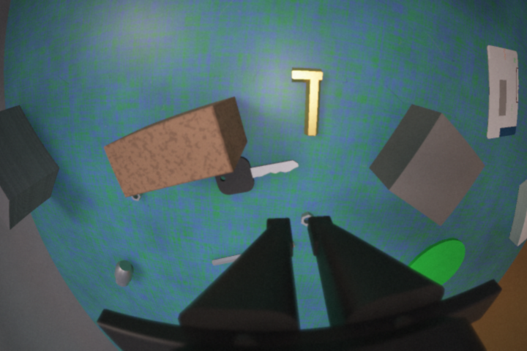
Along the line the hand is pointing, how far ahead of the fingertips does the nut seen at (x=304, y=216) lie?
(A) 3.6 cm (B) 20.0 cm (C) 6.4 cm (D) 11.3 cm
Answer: C
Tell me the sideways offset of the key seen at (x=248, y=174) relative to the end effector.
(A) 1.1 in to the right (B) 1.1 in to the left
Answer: B
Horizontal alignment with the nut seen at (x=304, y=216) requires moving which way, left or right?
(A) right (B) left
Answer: A
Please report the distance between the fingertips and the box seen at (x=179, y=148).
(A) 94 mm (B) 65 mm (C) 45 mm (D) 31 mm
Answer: B
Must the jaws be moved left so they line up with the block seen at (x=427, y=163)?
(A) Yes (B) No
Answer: B
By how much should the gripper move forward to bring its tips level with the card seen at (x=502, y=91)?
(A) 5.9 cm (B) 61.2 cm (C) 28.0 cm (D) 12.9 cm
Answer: A
